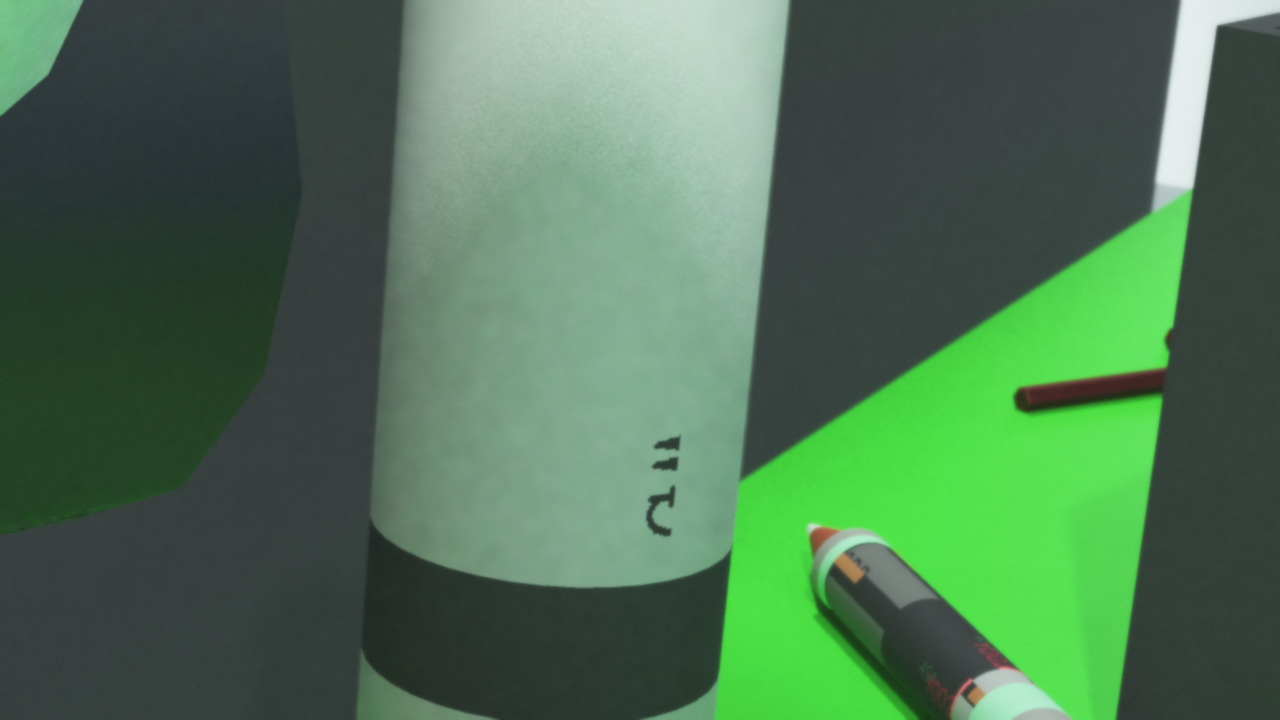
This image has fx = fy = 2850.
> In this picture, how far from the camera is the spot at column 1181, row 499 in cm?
41.9
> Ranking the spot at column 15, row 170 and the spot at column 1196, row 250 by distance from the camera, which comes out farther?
spot at column 1196, row 250
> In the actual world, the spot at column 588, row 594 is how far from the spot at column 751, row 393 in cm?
56.6
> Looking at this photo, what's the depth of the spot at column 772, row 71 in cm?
38.8
